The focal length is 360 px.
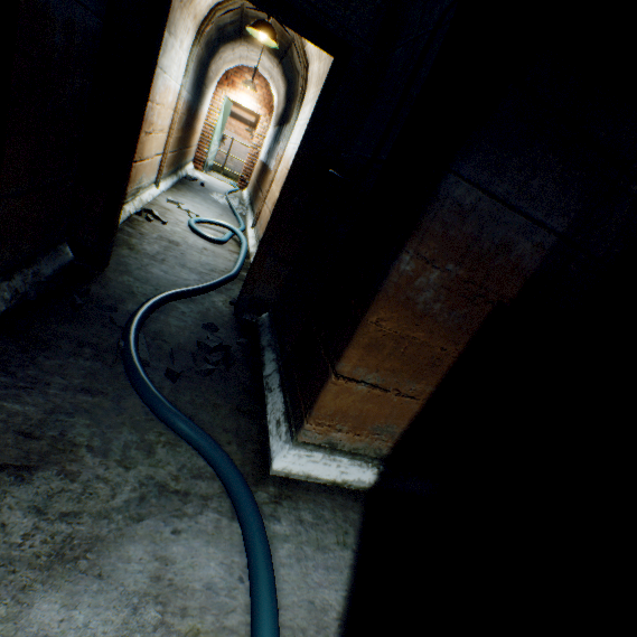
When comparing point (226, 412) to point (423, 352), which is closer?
point (423, 352)

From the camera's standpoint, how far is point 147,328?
244 centimetres

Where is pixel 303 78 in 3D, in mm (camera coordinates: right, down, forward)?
(-228, -3616, 5597)

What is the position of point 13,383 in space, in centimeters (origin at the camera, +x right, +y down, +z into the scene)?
(-139, 30, 159)

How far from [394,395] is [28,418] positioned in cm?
167

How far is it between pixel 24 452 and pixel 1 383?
1.39ft

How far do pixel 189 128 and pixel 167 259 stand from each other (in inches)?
211

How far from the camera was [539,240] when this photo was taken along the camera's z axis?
5.29 ft

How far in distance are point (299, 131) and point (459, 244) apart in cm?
440

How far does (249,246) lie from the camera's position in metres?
5.51

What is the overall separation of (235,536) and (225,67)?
11.1m

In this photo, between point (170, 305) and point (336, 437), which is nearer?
point (336, 437)

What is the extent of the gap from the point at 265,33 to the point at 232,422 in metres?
4.92

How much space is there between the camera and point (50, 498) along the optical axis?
124cm

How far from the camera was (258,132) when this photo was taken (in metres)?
10.6

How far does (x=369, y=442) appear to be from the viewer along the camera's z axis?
198 centimetres

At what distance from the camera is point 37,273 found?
2280 millimetres

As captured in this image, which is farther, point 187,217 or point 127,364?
point 187,217

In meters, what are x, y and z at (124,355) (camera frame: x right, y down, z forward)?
(-1.09, 0.21, 1.98)

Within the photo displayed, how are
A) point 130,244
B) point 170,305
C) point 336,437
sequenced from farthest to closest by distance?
point 130,244 → point 170,305 → point 336,437

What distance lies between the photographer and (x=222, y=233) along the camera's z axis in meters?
5.62

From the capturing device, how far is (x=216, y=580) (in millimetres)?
1247

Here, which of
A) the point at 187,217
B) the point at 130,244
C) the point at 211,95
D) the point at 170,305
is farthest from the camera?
the point at 211,95
